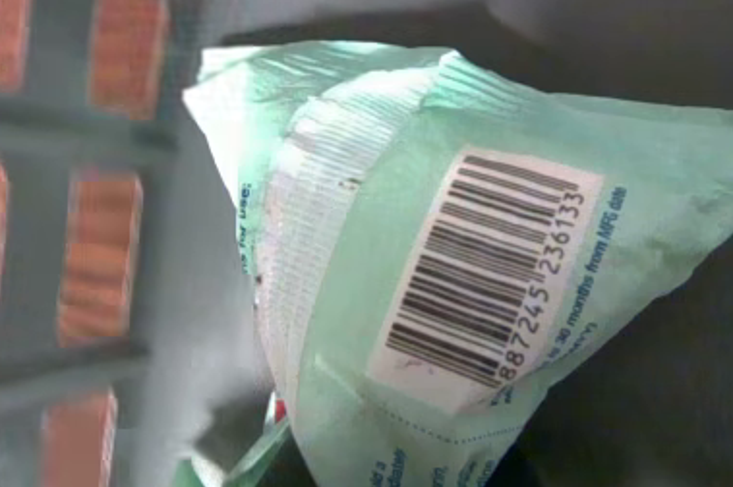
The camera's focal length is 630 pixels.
> Would the test x < width / 2 evaluate to true for the pale green packet @ (490, 209)?
no
> On a centred gripper, which side is a bumper pad against the black barcode least needed, right or left?
left
